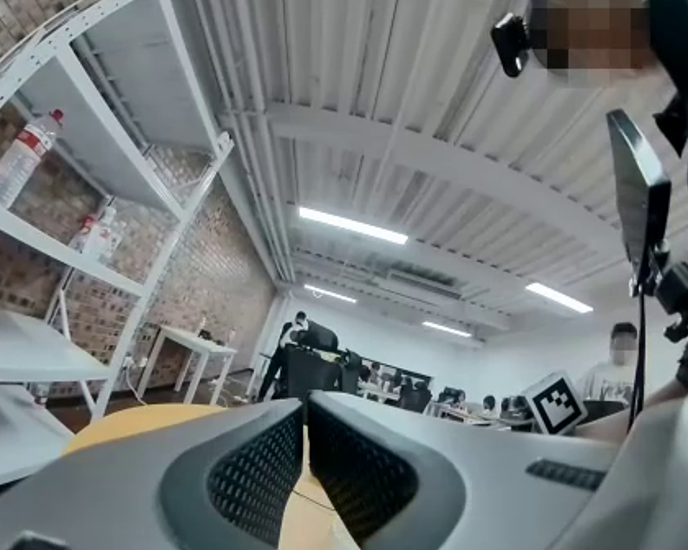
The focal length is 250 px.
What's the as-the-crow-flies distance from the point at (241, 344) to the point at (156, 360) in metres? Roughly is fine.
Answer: 2.4
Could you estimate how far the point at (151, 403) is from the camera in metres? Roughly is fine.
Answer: 1.7
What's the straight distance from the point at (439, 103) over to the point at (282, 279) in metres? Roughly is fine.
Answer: 4.0
